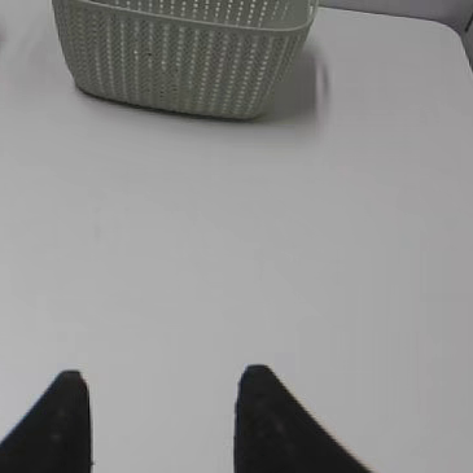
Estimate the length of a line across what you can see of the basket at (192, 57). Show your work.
Physical size ≈ 17.3 cm
Opposite edges: (66, 59), (292, 59)
Apparent size = 292 - 66 = 226 px
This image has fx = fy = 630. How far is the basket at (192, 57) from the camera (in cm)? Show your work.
Depth = focal length * physical size / apparent size = 630 * 17.3 / 226 = 48.2 cm
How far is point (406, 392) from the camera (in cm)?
37.4
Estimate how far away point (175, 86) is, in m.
0.49
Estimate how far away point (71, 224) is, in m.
0.43
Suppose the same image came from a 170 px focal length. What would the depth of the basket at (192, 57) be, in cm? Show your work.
Depth = focal length * physical size / apparent size = 170 * 17.3 / 226 = 13.0 cm
